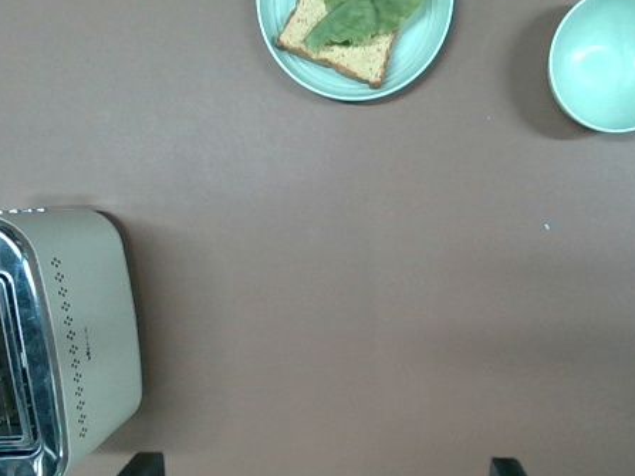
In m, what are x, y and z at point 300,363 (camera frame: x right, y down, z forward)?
(-0.019, 0.144, 0.629)

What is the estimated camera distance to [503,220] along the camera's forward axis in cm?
58.8

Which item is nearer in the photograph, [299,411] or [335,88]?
[335,88]

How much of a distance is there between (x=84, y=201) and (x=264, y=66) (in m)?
0.252

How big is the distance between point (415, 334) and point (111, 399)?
0.328 m

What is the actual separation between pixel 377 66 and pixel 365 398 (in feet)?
1.193

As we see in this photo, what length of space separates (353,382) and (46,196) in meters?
0.406

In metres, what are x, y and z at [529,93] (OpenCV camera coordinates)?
(0.223, -0.152, 0.574)

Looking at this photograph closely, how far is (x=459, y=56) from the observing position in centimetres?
58.0

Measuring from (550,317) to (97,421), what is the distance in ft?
1.588

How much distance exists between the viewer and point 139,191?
0.635m

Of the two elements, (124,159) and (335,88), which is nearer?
(335,88)

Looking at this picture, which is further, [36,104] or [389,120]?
[36,104]

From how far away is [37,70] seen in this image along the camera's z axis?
63.7 cm

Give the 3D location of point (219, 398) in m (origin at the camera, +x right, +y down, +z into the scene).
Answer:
(-0.115, 0.189, 0.645)

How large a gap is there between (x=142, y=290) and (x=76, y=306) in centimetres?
12.8

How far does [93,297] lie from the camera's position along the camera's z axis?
0.549 meters

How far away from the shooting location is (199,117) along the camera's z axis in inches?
24.39

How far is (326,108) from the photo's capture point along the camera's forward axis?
0.602 m

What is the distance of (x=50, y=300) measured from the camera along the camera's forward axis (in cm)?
48.4

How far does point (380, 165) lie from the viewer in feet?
1.969
